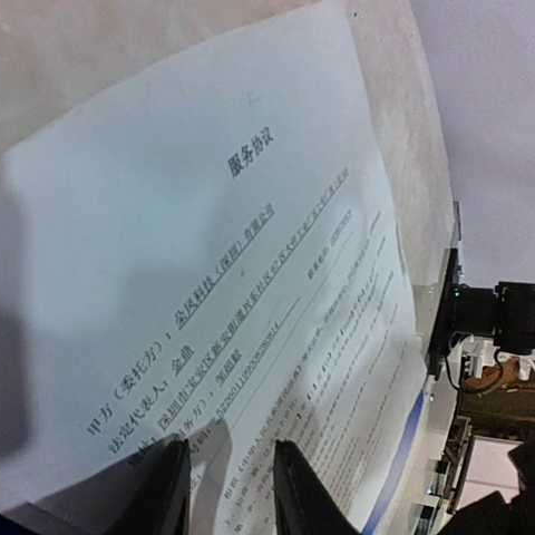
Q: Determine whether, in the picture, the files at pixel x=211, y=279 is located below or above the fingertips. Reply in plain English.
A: The files at pixel x=211, y=279 appears above the fingertips in the picture.
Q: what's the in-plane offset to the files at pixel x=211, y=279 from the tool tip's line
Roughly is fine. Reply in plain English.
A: I'd say 1 centimetre left and 4 centimetres up.
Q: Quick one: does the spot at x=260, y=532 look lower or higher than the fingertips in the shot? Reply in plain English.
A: In the shot, the spot at x=260, y=532 appears lower than the fingertips.
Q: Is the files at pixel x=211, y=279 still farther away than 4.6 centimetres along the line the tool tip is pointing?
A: no
